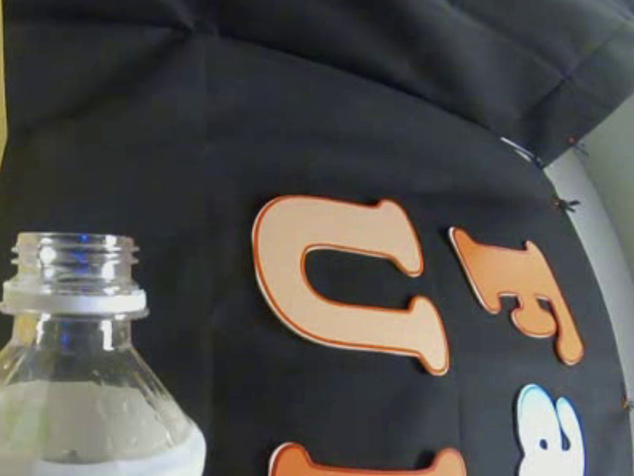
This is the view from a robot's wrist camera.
Prompt: Seen from the camera, which is farther off, the point at 174,202 or the point at 310,29?
[a] the point at 174,202
[b] the point at 310,29
Response: b

Prompt: In this picture, how far from the camera is the point at 198,47?
[a] 358 cm
[b] 176 cm
[c] 728 cm
[d] 86 cm
Response: d

Prompt: what is distance between the point at 109,307 and the point at 310,29
[a] 173 cm
[b] 93 cm
[c] 50 cm
[d] 27 cm
Response: b

Prompt: I'm checking: the point at 125,50 further than 100 cm from the camera?
[a] Yes
[b] No
Response: b

Prompt: Along the viewing direction, how far away is the point at 296,400?
[a] 250 cm
[b] 56 cm
[c] 119 cm
[d] 27 cm
Response: b

Prompt: Figure out whether the point at 353,304 or the point at 109,307 is nearer the camera.
[a] the point at 109,307
[b] the point at 353,304
Response: a

